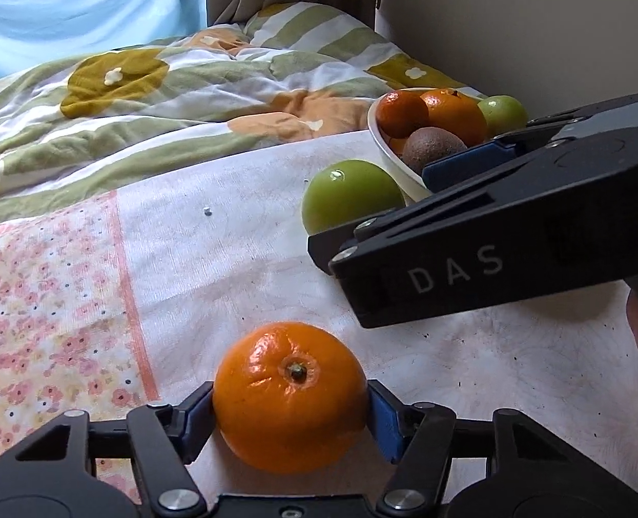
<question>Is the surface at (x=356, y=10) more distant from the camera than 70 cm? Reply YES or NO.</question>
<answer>YES</answer>
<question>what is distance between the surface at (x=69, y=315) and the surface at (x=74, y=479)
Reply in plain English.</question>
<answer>About 15 cm.</answer>
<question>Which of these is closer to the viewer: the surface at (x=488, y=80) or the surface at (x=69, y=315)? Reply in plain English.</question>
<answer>The surface at (x=69, y=315) is closest.</answer>
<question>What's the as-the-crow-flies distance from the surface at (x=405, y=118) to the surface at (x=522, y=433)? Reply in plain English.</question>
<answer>Best guess: 22 cm.</answer>
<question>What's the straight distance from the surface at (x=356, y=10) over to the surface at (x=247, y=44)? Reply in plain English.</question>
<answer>Around 54 cm.</answer>
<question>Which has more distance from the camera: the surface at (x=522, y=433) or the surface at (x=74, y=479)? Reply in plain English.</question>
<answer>The surface at (x=522, y=433), it's more distant.</answer>
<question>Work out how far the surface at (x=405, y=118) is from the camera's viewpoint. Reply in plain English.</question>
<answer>Somewhere near 25 cm.</answer>
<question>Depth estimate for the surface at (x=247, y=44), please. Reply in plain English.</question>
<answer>The depth is 97 cm.</answer>
